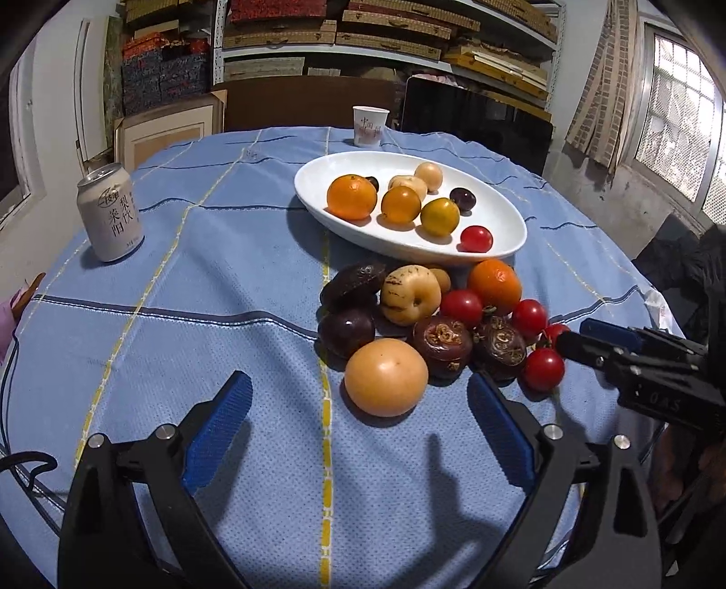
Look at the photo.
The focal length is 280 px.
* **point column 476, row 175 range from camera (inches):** 18.4
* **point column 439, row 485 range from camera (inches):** 4.4
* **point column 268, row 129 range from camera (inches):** 21.6
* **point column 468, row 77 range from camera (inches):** 41.8
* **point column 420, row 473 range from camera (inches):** 4.6
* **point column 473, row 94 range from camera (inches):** 41.0
